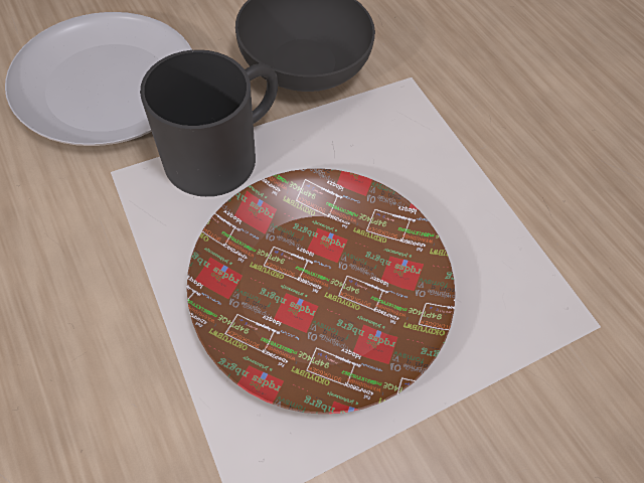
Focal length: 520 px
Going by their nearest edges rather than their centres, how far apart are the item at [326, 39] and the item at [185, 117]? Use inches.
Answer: About 0.5 inches.
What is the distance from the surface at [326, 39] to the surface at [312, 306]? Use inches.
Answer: About 11.7 inches.
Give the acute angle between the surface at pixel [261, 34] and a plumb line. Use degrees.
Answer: About 53 degrees.
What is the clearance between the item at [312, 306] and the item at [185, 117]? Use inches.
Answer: About 0.6 inches.
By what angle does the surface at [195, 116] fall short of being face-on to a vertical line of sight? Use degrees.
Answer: About 90 degrees.
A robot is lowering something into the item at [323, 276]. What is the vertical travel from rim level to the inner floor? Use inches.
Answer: About 0.7 inches.
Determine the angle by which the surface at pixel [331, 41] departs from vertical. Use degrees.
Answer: About 64 degrees.
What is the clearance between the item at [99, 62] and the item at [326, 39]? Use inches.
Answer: About 1.7 inches.
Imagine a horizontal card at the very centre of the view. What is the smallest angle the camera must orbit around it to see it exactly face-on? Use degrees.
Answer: About 29 degrees.
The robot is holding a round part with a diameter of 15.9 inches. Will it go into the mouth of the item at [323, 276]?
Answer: Nope.
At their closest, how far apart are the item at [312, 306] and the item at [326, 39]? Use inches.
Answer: About 3.3 inches.
